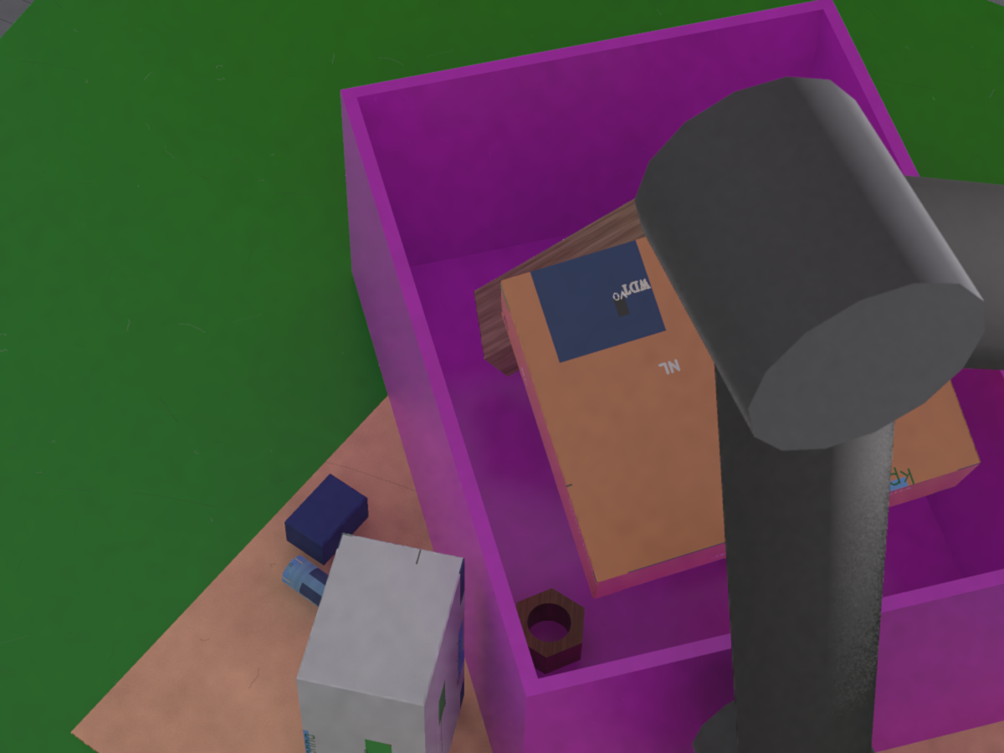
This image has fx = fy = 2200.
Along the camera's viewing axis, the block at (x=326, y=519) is 4.2 feet out.
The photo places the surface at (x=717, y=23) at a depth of 4.3 feet.
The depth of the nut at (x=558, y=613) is 4.1 feet.
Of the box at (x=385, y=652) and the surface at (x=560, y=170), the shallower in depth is the box at (x=385, y=652).
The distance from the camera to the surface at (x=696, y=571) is 4.2 feet.
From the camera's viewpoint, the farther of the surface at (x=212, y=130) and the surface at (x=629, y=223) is the surface at (x=212, y=130).
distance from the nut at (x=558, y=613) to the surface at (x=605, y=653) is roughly 0.1 feet
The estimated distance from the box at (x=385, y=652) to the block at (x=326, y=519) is 0.7 feet.
